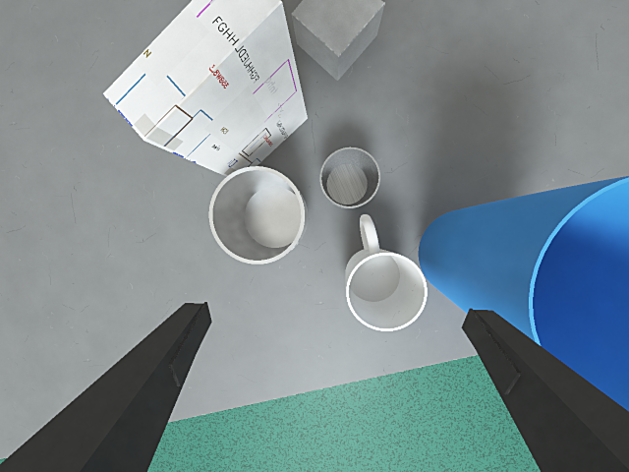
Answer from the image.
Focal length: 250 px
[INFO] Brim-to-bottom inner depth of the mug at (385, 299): 6.9 cm
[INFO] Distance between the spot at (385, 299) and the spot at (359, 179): 14.7 cm
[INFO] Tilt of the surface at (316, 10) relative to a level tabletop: 0 deg
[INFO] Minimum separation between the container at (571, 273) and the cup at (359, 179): 7.5 cm
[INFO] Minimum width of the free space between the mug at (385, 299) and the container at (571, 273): 1.7 cm
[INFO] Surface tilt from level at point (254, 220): 0 deg
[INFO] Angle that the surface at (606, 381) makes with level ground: 88 deg
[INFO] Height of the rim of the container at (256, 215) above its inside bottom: 7.5 cm
